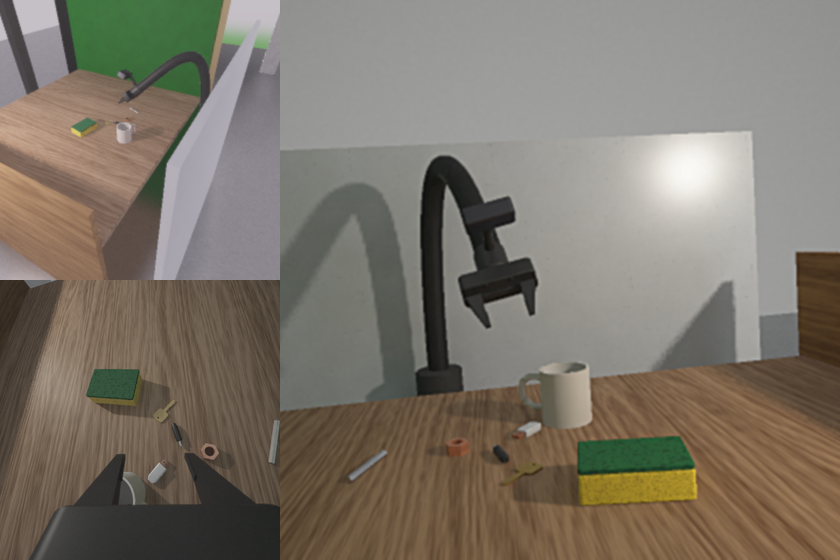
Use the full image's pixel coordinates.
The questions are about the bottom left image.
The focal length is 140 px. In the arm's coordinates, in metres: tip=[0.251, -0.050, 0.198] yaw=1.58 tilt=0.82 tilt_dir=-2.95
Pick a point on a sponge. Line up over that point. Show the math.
Sponge: at (115, 386)
Going straight down, the gripper lands at: (164, 462)
Gap right in the picture: about -0.093 m
Gap up in the picture: about 0.158 m
Picture right, in the arm's axes = (cos(yaw), sin(yaw)) = (cos(1.58), sin(1.58)) = (-0.009, 1.000)
Picture up, in the arm's axes = (-sin(yaw), cos(yaw)) = (-1.000, -0.009)
Move = gap right * picture right + gap up * picture up = -0.093 * (-0.009, 1.000) + 0.158 * (-1.000, -0.009) = (-0.157, -0.094) m
New position = tip + move = (0.251, -0.050) + (-0.157, -0.094) = (0.094, -0.144) m
Distance to move = sqrt((-0.157)^2 + (-0.094)^2) = 0.183 m
Lined up before the move (within 0.02 m)? 0.183 >= 0.02, so no
